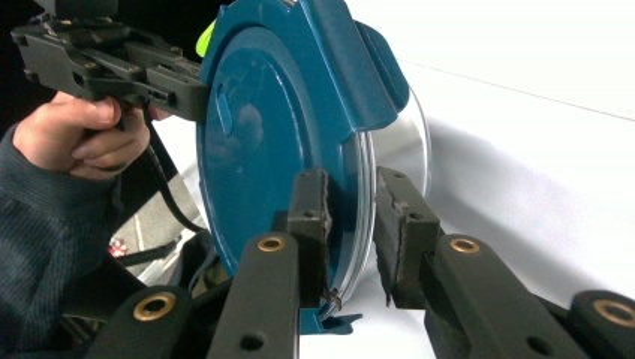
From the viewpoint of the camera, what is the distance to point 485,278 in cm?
5.9

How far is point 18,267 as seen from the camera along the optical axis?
0.897ft

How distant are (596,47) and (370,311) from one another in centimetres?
18.6

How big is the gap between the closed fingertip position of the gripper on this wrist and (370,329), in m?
0.097

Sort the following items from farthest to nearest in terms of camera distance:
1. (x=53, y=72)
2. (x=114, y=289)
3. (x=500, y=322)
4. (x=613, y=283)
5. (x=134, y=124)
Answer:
(x=114, y=289), (x=134, y=124), (x=53, y=72), (x=613, y=283), (x=500, y=322)

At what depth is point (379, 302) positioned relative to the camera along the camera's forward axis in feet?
0.579

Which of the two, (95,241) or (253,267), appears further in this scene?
(95,241)

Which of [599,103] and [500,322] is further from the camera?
[599,103]

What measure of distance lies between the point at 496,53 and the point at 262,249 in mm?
210

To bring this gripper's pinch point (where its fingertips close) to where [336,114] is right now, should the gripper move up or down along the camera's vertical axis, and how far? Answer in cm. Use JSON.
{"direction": "up", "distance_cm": 2.4}

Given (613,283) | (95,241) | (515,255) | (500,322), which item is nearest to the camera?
(500,322)

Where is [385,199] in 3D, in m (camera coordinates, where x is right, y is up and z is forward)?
(0.018, -0.005, 0.087)

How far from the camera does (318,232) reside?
0.238 feet

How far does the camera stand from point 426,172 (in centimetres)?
18.5

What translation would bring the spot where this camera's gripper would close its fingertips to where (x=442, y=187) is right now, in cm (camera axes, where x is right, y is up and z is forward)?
(6.5, 0.1, 8.0)

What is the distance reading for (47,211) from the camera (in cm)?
27.0

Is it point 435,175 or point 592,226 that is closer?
point 592,226

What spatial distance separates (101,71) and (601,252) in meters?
0.268

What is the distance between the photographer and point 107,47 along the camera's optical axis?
0.677 feet

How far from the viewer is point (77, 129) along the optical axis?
0.226 m

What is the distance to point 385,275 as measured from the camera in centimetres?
8.3

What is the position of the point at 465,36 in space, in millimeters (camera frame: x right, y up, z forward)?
(105, 101, 229)

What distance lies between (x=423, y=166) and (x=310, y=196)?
0.124 m

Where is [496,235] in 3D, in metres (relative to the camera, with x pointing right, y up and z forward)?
(0.090, -0.028, 0.163)

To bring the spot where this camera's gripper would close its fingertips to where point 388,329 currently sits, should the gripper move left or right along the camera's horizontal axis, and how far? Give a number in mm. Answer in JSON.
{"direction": "right", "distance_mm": 28}

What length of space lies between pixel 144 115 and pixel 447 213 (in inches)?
9.19

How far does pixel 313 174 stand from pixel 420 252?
0.035 meters
